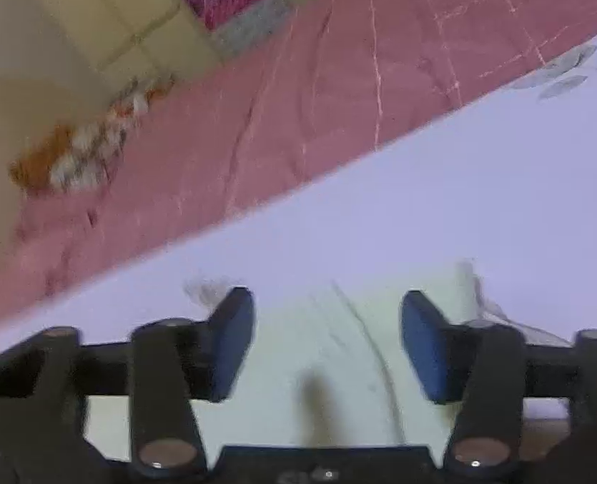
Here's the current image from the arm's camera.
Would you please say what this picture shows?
It shows a dark gripper over pale fabric on a white surface, with a pink quilted cover behind it.
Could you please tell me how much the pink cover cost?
The photo can't show its price.
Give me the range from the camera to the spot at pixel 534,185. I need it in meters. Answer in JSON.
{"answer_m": 0.215}
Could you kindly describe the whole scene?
A black gripper with bluish pads reaches in from the bottom of a tilted, slightly blurry view, above a piece of pale, creamy fabric. The fabric lies on a white surface with a few grey markings. Beyond it is a pink quilted cover, with a fuzzy orange and white item at the upper left and a cream-coloured panelled surface behind.
